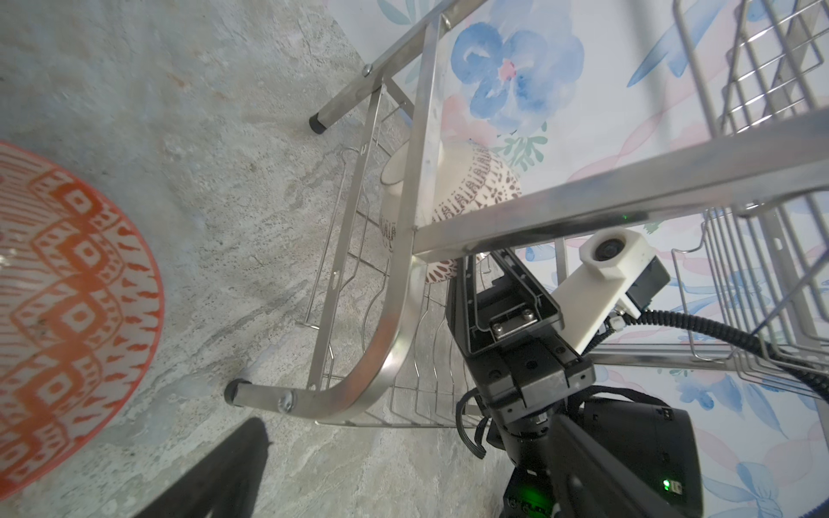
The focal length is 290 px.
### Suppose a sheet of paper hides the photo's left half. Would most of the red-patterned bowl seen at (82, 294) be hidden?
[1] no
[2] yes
2

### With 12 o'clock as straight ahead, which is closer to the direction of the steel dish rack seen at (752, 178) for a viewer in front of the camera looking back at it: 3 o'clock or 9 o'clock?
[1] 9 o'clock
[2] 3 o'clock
1

